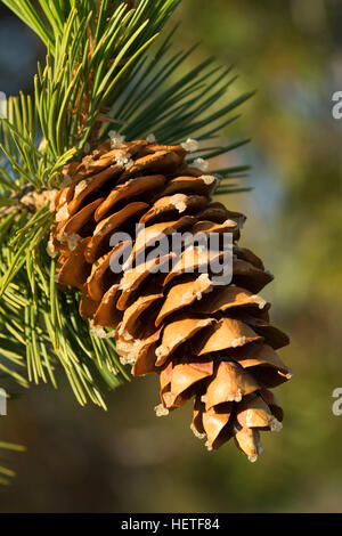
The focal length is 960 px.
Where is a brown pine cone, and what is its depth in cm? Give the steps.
Position in the image: (173, 298)
Opposite edges: (94, 152), (260, 451)
Span in pixels = sqrt((260 - 94)^2 + (451 - 152)^2) = 342 px
True span ≈ 11.0 cm
Depth = focal length * true span / span in pixels = 960 * 11.0 / 342 = 30.9 cm
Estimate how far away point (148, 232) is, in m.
0.31
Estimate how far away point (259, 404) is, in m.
0.30
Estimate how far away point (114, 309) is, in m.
0.31
